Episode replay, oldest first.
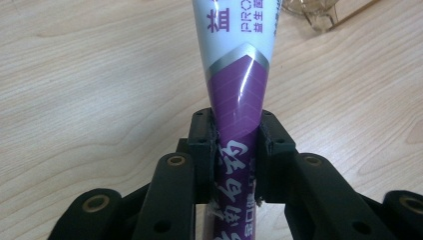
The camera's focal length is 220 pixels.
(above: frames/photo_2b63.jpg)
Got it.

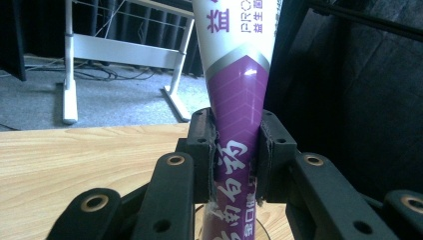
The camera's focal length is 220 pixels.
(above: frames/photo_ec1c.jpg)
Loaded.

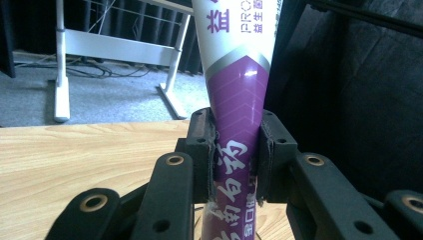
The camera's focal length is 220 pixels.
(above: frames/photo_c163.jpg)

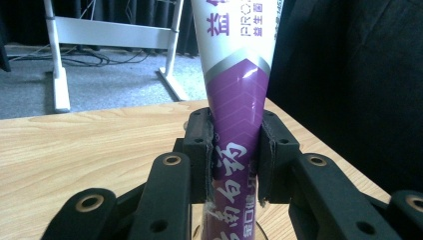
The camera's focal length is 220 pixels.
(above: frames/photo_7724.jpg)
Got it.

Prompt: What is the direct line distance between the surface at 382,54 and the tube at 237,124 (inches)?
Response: ~47 in.

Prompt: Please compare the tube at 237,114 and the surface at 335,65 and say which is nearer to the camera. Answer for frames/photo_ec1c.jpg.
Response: The tube at 237,114.

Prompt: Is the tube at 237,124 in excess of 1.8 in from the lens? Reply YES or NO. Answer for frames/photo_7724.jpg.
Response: YES.

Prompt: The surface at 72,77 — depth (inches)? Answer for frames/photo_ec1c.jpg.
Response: ~56 in.

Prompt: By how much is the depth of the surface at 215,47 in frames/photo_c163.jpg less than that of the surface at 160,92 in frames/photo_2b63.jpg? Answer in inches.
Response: 4 in.

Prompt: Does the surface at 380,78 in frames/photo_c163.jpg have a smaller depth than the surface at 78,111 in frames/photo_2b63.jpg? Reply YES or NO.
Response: NO.

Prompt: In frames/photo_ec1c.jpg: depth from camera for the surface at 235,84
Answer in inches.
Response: ~3 in.

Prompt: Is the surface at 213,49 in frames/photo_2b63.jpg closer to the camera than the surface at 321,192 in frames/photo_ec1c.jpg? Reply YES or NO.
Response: NO.

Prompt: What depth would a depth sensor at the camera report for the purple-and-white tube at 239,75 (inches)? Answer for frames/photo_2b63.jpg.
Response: ~3 in.

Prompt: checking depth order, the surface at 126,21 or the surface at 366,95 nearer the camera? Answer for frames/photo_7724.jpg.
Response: The surface at 366,95.

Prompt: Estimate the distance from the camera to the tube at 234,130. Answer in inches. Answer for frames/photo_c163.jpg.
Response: ~3 in.

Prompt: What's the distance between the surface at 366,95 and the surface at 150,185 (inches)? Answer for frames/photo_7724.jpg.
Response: ~49 in.

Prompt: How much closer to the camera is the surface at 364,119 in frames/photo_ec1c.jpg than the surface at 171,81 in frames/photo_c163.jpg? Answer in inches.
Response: 26 in.

